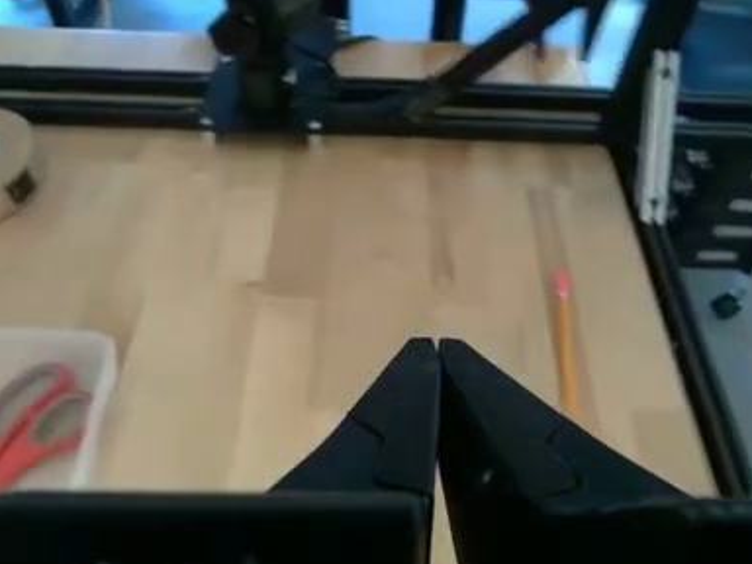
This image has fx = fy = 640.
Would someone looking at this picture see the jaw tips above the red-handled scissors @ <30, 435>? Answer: yes
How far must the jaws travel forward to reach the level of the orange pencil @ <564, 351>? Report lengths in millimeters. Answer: roughly 343 mm
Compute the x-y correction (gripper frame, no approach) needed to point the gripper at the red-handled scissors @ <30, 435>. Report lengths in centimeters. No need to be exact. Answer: left: 25 cm and down: 20 cm
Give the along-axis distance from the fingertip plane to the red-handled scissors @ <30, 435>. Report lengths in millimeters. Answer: roughly 263 mm
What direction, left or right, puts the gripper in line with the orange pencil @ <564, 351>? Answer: right
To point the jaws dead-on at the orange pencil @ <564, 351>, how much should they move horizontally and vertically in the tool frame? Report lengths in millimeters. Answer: right: 134 mm and down: 177 mm
